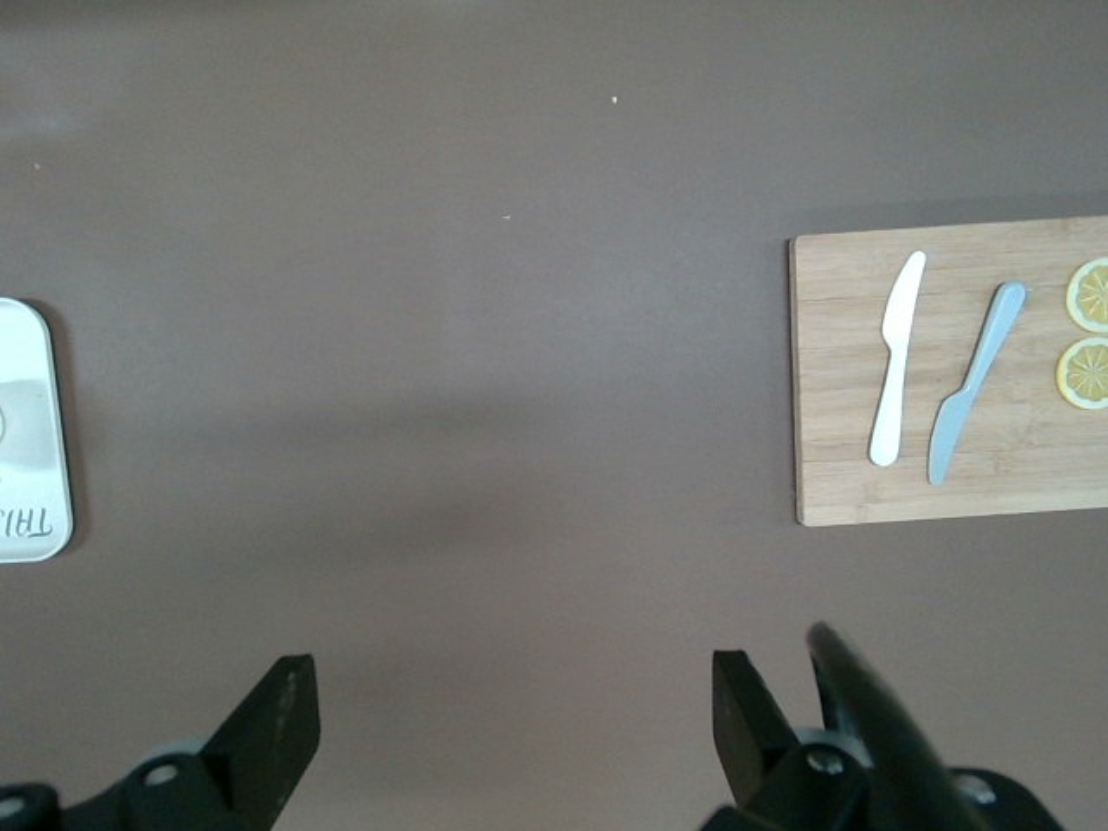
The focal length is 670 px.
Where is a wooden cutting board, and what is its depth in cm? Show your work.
Position in the image: (1032, 450)
Opposite edges: (944, 227), (961, 514)
Size in pixels = sqrt((961 - 944)**2 + (514 - 227)**2) = 288 px
True size ~ 23.5 cm
Distance = focal length * true size / size in pixels = 670 * 23.5 / 288 = 54.7 cm
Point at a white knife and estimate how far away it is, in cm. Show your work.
Position in the image: (906, 289)
Opposite edges: (879, 465), (908, 259)
Size in pixels = sqrt((908 - 879)**2 + (465 - 259)**2) = 208 px
True size ~ 16.7 cm
Distance = focal length * true size / size in pixels = 670 * 16.7 / 208 = 53.8 cm
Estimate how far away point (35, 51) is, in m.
0.530
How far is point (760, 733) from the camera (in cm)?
11.4
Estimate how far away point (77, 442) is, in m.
0.560
